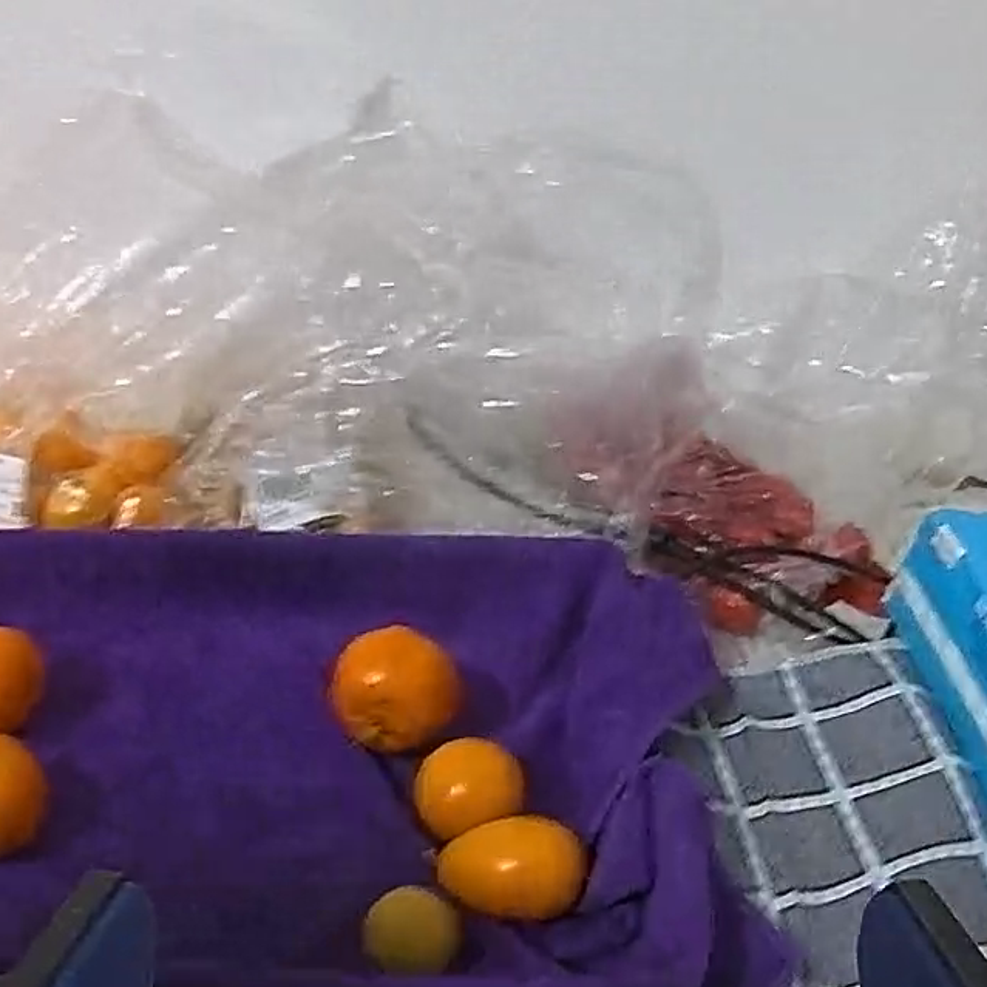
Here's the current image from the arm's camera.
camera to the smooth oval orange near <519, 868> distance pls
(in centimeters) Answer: Close to 26.9 centimeters.
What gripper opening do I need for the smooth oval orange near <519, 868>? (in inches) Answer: Something like 1.2 inches.
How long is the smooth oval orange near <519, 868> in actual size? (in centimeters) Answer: 4.4 centimeters, roughly.
